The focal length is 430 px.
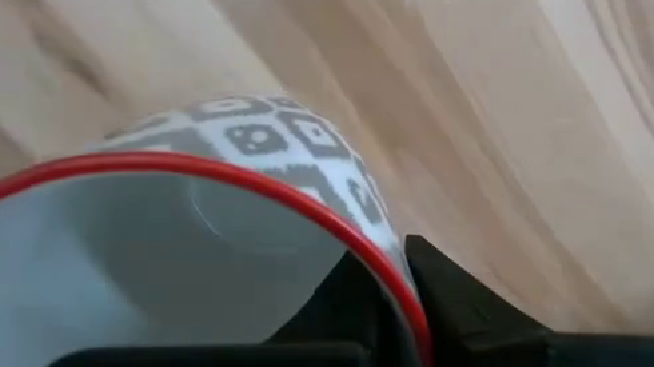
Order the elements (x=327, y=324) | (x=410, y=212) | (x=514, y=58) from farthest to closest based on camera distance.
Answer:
(x=410, y=212) → (x=514, y=58) → (x=327, y=324)

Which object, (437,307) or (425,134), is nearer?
(437,307)

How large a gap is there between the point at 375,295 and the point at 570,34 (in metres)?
0.128

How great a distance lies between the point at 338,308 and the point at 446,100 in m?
0.110

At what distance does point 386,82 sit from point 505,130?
0.049m

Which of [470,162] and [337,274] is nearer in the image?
[337,274]

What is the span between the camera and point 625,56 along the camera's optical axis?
0.148 metres

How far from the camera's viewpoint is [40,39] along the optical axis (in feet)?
0.498

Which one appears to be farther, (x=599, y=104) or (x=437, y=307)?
(x=599, y=104)

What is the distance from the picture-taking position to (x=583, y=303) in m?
0.186

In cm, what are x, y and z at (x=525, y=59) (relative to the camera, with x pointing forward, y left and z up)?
(15.0, -7.1, 4.4)

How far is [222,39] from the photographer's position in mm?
150

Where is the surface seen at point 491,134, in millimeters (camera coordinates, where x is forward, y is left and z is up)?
(160, -62, 19)

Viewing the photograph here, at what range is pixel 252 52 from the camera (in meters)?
0.152

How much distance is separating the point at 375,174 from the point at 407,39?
0.050 meters

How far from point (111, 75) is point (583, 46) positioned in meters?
0.167

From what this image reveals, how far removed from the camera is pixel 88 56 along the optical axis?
153 millimetres

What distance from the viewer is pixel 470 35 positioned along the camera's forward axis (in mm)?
148

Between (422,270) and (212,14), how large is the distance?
11.4 cm

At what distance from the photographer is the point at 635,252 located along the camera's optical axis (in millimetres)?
177

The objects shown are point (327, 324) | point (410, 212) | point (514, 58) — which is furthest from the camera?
point (410, 212)

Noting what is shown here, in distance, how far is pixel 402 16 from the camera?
0.146 meters

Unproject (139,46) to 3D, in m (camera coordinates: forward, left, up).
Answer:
(0.152, 0.064, 0.047)
